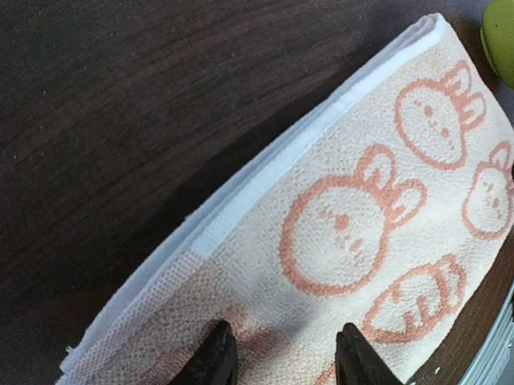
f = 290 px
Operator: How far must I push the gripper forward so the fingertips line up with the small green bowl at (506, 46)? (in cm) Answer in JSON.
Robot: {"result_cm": 15.2}
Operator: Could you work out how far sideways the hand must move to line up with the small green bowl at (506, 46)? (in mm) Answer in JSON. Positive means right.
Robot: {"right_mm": 190}
